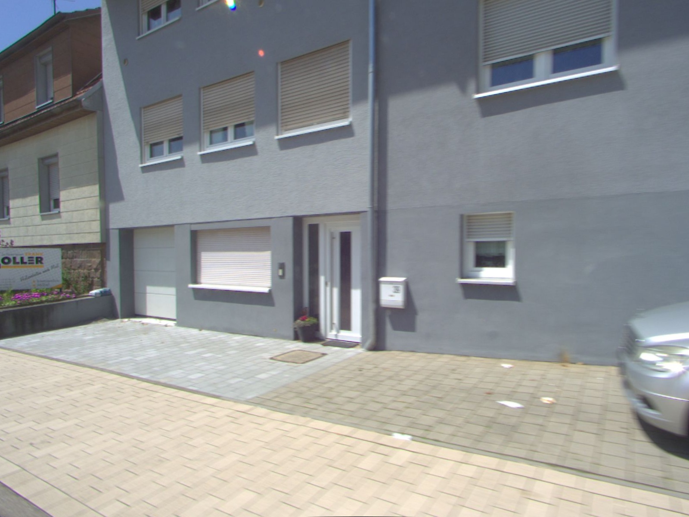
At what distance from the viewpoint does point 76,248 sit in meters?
11.6

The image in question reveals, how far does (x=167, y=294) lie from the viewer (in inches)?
396

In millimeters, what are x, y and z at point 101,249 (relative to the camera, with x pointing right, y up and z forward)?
(-6063, 204, 10792)

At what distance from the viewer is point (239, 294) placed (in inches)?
319

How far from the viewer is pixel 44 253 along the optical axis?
10.1 meters

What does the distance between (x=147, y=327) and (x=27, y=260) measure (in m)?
3.42

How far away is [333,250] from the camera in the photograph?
23.5 feet

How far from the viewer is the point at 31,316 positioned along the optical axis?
9.19 metres

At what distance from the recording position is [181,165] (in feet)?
29.7

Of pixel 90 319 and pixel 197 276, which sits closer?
pixel 197 276

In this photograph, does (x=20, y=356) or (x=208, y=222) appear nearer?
(x=20, y=356)

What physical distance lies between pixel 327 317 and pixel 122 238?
620 cm

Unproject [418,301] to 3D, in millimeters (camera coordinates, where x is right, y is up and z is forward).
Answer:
(1060, -589, 6011)

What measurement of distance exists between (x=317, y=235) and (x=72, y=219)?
25.3 ft

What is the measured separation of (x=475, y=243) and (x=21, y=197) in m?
14.0

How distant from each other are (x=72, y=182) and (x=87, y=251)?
1.84m

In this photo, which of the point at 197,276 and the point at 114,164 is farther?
the point at 114,164

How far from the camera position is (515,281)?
17.5ft

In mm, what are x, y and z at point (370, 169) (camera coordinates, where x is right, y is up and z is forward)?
(394, 1259, 6251)

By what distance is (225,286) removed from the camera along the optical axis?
8.44m

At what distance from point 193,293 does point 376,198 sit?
4.67 meters

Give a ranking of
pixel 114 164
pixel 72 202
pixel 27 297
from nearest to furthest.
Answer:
pixel 27 297
pixel 114 164
pixel 72 202

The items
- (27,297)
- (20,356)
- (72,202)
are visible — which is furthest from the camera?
(72,202)
